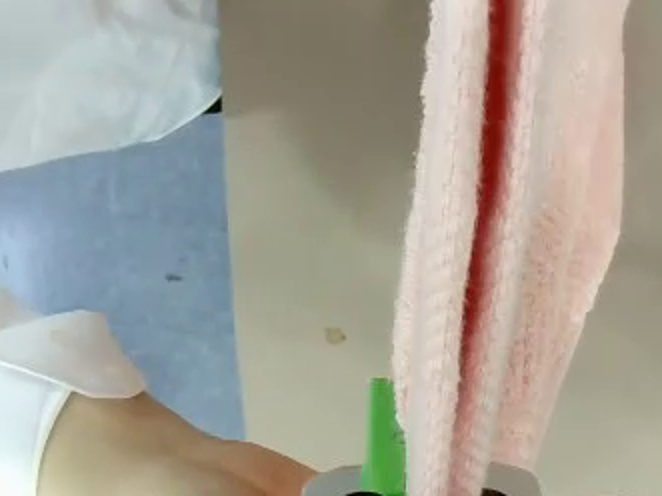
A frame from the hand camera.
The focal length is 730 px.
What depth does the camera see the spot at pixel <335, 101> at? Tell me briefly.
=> Around 58.2cm.
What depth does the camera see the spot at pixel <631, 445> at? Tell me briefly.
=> Around 57.5cm.
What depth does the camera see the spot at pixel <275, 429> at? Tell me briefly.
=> Around 71.2cm.
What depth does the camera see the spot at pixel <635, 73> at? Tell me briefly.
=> Around 48.5cm.
